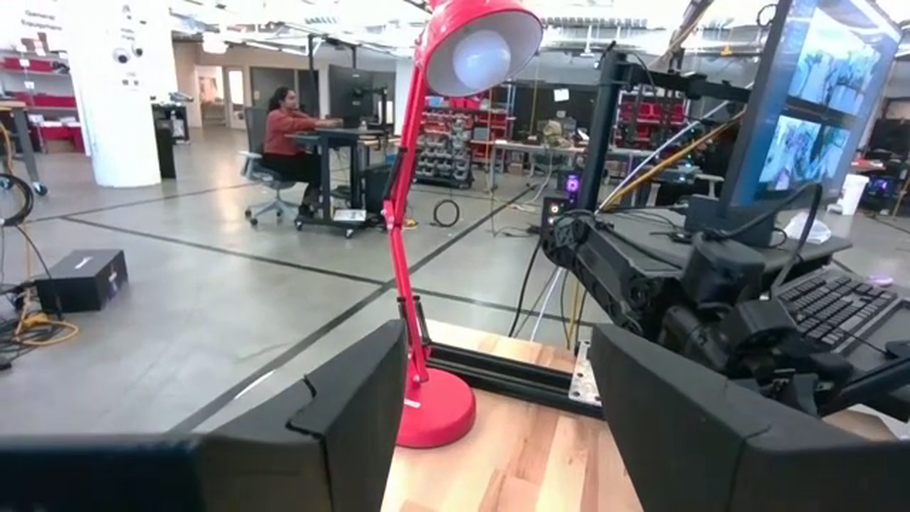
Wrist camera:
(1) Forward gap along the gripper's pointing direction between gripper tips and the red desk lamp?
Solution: ~15 inches.
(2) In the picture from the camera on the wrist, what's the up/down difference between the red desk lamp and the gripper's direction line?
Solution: 4 inches up.
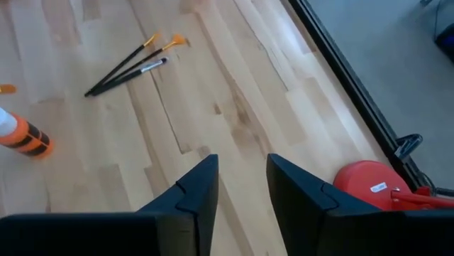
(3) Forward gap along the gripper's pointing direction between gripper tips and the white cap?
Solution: ~5 inches.
